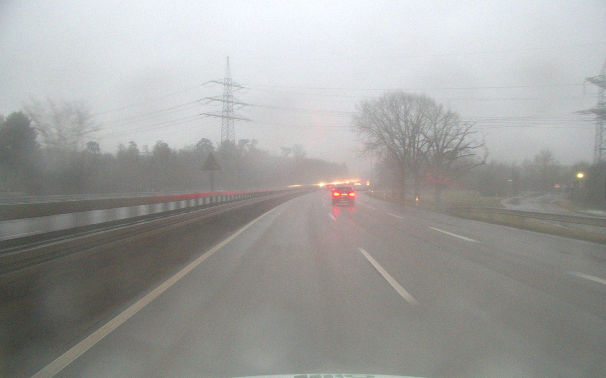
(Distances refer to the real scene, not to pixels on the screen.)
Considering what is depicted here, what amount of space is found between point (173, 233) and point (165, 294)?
8176mm

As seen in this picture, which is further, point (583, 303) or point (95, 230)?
point (95, 230)

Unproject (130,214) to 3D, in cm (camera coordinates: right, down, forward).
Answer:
(-380, 59, 1090)

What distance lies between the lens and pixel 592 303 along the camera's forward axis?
7065 millimetres

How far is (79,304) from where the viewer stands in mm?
6276

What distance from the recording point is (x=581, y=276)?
9488mm

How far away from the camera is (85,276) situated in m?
8.04

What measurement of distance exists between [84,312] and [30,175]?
42607 millimetres

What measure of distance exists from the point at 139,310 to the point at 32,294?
1.77m

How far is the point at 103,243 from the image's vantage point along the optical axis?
8.28 metres

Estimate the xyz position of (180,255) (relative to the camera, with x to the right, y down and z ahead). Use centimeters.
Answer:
(-272, 143, 1087)

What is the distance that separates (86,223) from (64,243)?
152 centimetres

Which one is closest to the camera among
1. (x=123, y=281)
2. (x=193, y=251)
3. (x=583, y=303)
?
(x=583, y=303)

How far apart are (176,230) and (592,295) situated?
42.3ft

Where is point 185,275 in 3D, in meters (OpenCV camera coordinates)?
(-2.12, 1.48, 8.83)

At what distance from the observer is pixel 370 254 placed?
11.8 metres

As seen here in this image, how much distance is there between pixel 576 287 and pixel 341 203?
34728mm

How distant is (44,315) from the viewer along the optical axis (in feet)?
18.7

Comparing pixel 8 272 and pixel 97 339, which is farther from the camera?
pixel 8 272

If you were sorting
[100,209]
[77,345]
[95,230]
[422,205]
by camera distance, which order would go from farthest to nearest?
[422,205] > [95,230] > [100,209] > [77,345]

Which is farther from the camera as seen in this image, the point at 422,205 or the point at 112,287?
the point at 422,205

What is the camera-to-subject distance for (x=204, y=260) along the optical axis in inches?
415

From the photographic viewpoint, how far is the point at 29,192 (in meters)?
41.7
